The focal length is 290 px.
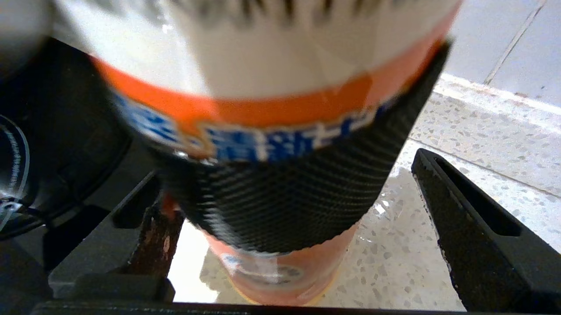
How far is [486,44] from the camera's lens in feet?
0.539

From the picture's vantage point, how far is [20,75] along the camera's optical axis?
231mm

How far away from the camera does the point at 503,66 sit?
0.166 metres

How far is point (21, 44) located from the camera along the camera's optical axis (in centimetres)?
23.2

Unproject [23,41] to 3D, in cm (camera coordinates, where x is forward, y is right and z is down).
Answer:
(23.3, -21.3, -9.9)

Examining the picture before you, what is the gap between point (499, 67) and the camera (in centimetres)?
16.7

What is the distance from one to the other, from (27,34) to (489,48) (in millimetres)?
343

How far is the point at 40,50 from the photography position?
0.249 meters

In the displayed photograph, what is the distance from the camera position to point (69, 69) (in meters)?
0.237

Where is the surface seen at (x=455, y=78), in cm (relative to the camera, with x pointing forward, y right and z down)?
(17.8, 10.9, -5.2)

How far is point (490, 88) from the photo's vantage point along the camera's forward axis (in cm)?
17.4
